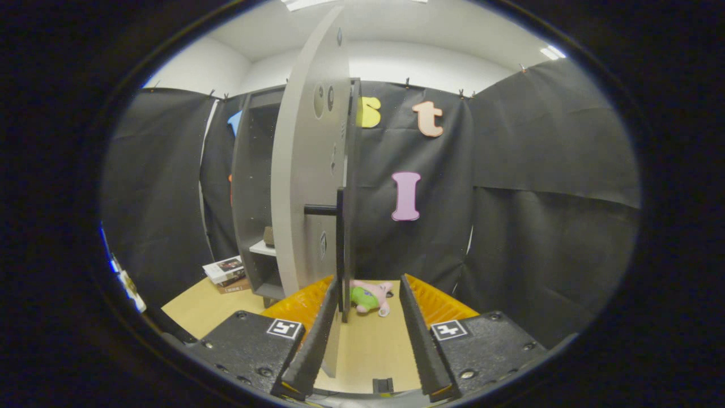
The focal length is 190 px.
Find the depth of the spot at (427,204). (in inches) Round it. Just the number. 39
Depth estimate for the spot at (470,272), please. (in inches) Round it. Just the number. 39
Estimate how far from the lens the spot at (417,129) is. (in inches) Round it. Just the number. 36
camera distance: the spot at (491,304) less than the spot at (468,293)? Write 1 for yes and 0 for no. 1
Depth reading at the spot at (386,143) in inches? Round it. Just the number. 36
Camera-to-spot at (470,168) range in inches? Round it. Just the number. 37
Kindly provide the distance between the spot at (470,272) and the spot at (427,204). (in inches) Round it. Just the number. 23
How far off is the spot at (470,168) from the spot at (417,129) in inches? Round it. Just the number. 16
